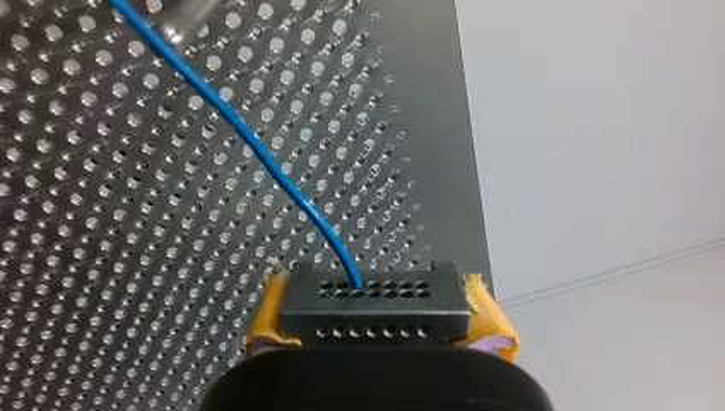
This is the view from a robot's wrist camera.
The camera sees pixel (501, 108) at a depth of 52.9 cm.
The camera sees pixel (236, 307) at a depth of 41.5 cm.
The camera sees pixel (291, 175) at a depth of 36.2 cm.
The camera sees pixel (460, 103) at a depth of 35.2 cm.
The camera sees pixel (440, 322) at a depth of 11.0 cm.
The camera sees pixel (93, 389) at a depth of 43.8 cm.
